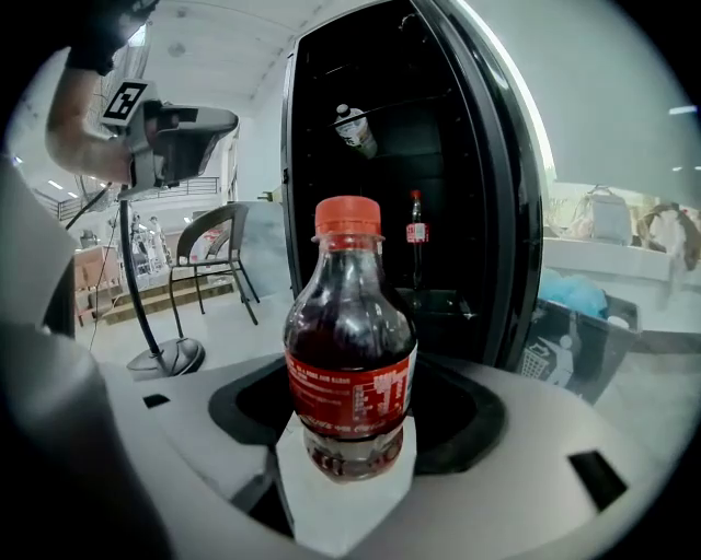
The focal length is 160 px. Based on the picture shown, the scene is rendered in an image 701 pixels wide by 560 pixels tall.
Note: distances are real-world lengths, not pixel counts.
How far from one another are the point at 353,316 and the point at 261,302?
1.365 m

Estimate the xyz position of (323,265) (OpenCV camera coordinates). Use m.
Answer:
(-0.013, -0.005, 0.075)

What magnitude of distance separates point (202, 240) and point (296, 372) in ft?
7.032

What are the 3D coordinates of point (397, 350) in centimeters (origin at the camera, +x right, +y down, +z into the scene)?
(1.8, 3.1, 6.3)

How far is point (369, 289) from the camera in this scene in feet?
0.232

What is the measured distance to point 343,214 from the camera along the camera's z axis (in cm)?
6.9

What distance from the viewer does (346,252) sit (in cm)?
7.1

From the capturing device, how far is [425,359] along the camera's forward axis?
74mm

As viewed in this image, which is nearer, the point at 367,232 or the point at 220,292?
the point at 367,232

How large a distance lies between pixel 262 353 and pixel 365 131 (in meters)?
0.836

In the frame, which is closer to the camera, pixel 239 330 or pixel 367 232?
pixel 367 232

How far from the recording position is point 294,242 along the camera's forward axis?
0.322 meters

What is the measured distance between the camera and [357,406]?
0.188 feet

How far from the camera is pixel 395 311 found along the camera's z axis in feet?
0.234

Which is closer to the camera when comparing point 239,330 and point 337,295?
point 337,295

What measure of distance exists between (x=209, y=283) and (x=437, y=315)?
2.127m

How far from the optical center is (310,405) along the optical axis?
0.201 feet

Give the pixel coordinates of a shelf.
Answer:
(397, 107)

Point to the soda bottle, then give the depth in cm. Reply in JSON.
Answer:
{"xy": [349, 334], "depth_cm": 6.0}
